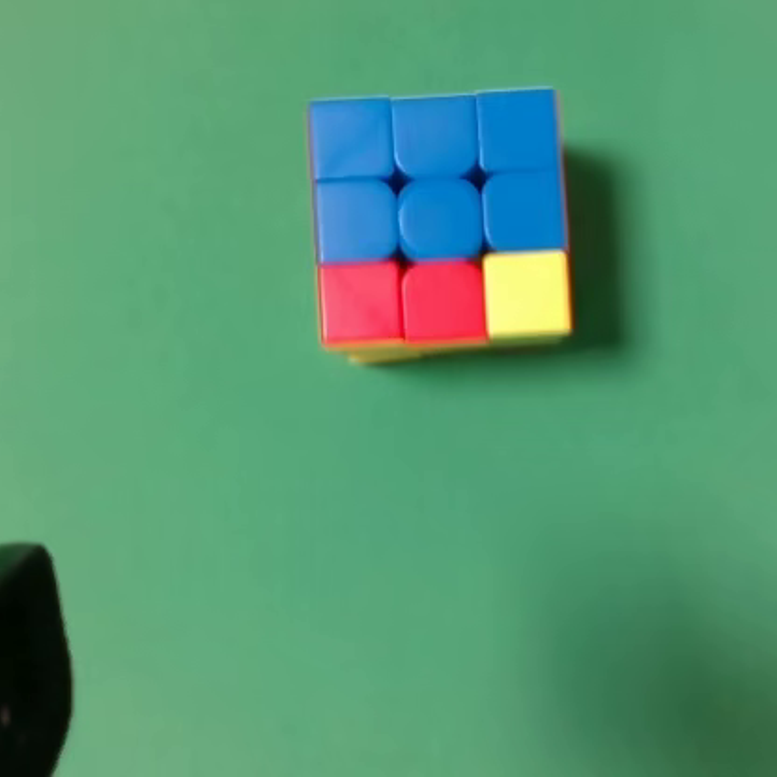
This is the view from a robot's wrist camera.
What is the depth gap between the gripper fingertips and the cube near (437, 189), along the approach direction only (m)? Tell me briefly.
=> 0.14 m along the approach axis.
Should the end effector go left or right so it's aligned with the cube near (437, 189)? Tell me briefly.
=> It's left for the cube near (437, 189).
